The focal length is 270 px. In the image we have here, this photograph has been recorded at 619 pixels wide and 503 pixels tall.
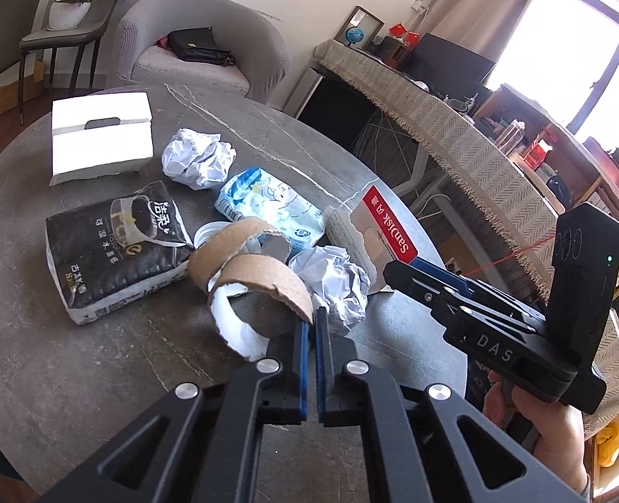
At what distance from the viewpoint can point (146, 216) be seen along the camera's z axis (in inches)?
4.56

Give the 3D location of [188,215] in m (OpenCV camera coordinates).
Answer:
(-0.081, -0.024, 0.164)

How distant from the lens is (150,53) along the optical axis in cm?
69.0

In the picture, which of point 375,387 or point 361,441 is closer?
point 375,387

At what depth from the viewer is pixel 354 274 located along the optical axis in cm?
14.9

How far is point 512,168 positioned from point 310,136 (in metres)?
0.627

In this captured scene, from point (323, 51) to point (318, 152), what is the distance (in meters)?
1.472

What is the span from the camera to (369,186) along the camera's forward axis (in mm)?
352

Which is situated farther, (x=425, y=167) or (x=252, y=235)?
(x=425, y=167)

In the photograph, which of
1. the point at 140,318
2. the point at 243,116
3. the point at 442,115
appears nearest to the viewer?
the point at 140,318

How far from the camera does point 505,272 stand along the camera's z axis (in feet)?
2.818

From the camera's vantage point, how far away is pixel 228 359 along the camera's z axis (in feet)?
0.398

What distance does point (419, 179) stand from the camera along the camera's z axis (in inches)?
45.20

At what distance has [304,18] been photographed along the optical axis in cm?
112.2

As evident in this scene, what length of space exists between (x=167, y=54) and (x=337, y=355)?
48.57 inches

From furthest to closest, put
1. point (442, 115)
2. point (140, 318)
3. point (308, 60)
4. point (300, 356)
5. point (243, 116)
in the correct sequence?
1. point (308, 60)
2. point (442, 115)
3. point (243, 116)
4. point (140, 318)
5. point (300, 356)

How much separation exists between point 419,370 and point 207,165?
215mm

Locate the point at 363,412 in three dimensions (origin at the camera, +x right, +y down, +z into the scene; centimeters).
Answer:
(1.5, 4.6, 6.5)

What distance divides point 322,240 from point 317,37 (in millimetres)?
1665

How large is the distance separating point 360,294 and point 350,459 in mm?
98

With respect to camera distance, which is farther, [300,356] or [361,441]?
[361,441]

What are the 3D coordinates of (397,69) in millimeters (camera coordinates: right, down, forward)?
(582, -1194, 1385)

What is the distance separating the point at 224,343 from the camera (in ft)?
0.413
